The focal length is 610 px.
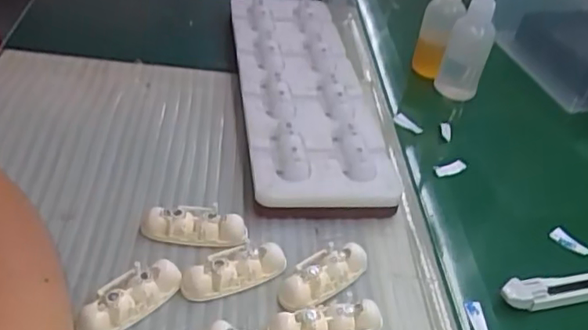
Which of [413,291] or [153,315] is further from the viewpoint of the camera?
[413,291]

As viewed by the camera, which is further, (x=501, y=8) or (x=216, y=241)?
(x=501, y=8)

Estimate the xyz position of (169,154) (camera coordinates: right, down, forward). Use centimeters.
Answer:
(-8.9, -0.7, 43.7)

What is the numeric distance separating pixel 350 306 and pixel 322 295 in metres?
0.021

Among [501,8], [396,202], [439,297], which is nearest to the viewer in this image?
[439,297]

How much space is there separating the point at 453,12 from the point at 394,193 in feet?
0.795

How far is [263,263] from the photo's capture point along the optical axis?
1.171 ft

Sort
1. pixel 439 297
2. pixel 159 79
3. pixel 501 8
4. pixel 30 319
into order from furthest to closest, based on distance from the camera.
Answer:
pixel 501 8 > pixel 159 79 > pixel 439 297 > pixel 30 319

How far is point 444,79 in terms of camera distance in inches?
22.86

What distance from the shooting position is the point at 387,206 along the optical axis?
1.346 ft

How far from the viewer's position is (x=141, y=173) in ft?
1.382

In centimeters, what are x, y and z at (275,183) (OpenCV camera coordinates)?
(-1.3, 1.2, 40.8)

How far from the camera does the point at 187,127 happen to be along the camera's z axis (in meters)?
0.470

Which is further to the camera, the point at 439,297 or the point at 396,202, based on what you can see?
the point at 396,202

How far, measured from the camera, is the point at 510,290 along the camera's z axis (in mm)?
372

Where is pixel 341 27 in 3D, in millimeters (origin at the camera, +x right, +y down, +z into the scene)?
(51, -148, 670)

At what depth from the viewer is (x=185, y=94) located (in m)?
0.511

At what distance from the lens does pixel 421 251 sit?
400 mm

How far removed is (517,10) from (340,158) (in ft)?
1.185

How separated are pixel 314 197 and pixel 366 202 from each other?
3.6cm

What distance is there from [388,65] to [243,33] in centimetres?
15.2

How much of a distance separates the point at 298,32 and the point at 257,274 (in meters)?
0.304

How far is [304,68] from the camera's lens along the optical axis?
0.540 m
